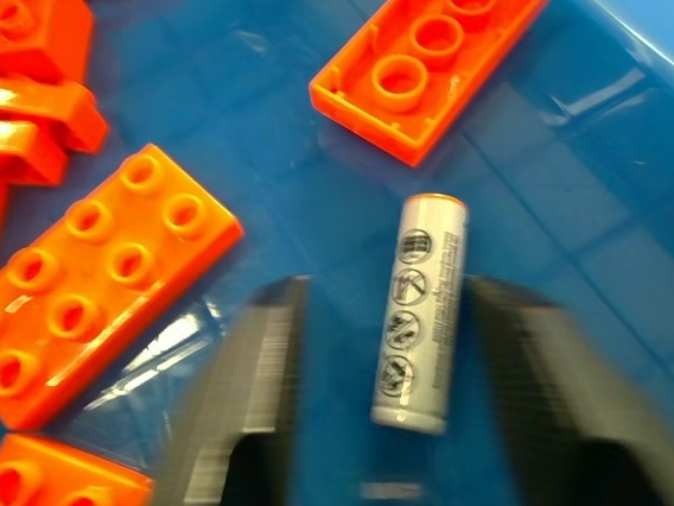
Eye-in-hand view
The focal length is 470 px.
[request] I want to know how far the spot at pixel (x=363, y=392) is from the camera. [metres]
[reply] about 0.100 m
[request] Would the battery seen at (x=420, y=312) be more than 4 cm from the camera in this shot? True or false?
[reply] true
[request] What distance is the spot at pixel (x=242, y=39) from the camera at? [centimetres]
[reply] about 14.1 cm
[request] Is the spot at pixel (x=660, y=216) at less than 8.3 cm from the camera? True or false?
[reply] false
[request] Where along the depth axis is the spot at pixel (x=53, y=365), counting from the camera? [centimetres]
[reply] about 9.4 cm
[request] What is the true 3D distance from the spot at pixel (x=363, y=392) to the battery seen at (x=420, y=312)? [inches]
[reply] about 0.8 in
